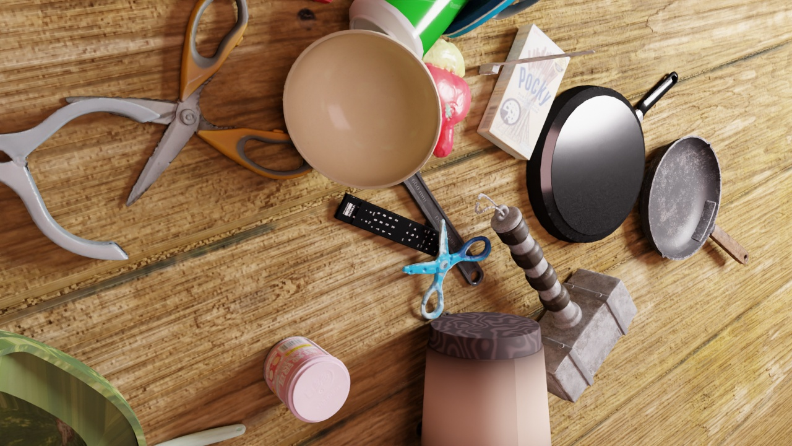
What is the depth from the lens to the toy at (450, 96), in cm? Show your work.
Edges: (438, 39), (451, 151)
Actual size parallel to the image plane: about 12.8 cm
Apparent size = sqrt((451 - 438)^2 + (151 - 39)^2) = 113 px
Focal length: about 570 px
Distance from the camera = focal length * actual size / apparent size = 570 * 12.8 / 113 = 64.6 cm
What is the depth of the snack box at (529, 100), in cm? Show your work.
Edges: (547, 36), (501, 149)
Actual size parallel to the image plane: about 15.6 cm
Apparent size = sqrt((547 - 501)^2 + (149 - 36)^2) = 122 px
Distance from the camera = focal length * actual size / apparent size = 570 * 15.6 / 122 = 72.9 cm
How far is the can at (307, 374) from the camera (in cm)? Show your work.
Edges: (274, 344), (339, 409)
Actual size parallel to the image plane: about 9.4 cm
Apparent size = sqrt((339 - 274)^2 + (409 - 344)^2) = 92 px
Distance from the camera = focal length * actual size / apparent size = 570 * 9.4 / 92 = 58.2 cm
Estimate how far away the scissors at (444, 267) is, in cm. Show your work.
Edges: (485, 236), (421, 315)
Actual size parallel to the image plane: about 12.3 cm
Apparent size = sqrt((485 - 421)^2 + (315 - 236)^2) = 102 px
Distance from the camera = focal length * actual size / apparent size = 570 * 12.3 / 102 = 68.7 cm
